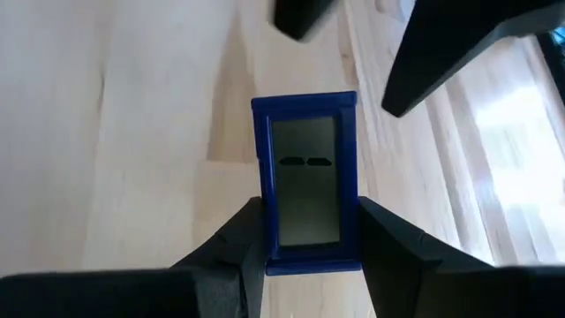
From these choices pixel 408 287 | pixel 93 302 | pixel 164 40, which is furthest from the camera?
pixel 164 40

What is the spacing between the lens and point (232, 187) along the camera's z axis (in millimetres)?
156

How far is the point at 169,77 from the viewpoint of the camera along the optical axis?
15.7 centimetres

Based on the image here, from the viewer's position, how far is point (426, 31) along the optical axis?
0.130 metres

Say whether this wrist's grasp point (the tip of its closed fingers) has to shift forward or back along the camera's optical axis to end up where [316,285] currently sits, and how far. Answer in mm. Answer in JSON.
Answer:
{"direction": "forward", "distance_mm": 53}

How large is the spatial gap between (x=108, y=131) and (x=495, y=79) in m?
0.452

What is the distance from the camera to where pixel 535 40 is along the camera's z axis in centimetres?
53.1

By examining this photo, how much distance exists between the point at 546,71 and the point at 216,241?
2.200ft

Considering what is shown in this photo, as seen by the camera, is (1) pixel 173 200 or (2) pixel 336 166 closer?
(2) pixel 336 166

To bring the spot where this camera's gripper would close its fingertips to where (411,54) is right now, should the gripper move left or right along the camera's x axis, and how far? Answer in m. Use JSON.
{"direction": "right", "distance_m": 0.046}

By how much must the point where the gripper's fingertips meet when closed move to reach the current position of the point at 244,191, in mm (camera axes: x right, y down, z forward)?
(-35, -1, 50)

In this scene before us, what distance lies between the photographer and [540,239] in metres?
0.311

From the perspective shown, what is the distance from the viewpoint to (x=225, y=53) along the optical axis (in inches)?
7.09

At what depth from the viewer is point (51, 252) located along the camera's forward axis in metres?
0.111

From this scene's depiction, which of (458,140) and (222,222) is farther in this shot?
(458,140)

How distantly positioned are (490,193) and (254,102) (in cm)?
29.6

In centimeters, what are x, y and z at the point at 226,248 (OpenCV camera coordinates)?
(-1.5, 2.1, 6.6)

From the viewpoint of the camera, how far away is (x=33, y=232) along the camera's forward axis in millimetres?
110

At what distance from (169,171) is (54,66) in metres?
0.070

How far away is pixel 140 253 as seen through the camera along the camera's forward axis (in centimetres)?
12.5

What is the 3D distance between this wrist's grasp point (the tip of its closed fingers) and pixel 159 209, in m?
0.076

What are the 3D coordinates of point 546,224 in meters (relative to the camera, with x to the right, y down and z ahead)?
(0.300, 0.076, 0.331)

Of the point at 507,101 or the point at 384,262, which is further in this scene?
the point at 507,101

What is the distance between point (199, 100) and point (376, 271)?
12.8 cm

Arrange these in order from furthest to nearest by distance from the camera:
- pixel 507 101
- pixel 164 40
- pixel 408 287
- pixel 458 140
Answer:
pixel 507 101, pixel 458 140, pixel 164 40, pixel 408 287

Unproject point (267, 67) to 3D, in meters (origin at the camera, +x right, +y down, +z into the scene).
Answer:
(-0.015, -0.062, 0.193)

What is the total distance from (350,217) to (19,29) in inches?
6.53
